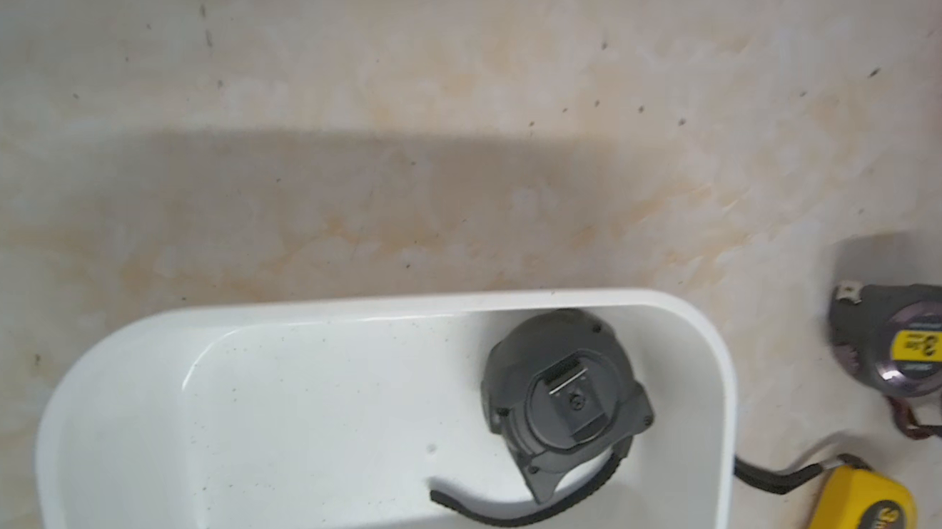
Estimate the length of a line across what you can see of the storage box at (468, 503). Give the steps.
True size ≈ 24.3 cm
Edge pixels: (44, 522), (731, 492)
Apparent size = √((731 − 44)² + (522 − 492)²) = 688 px
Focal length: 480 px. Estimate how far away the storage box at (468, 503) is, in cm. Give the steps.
Depth = focal length × true size ÷ apparent size = 480 × 24.3 ÷ 688 = 17.0 cm
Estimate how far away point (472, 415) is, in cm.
23.9
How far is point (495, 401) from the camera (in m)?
0.204
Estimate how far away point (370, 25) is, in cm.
19.7
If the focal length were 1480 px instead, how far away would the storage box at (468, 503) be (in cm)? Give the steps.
Depth = focal length × true size ÷ apparent size = 1480 × 24.3 ÷ 688 = 52.3 cm
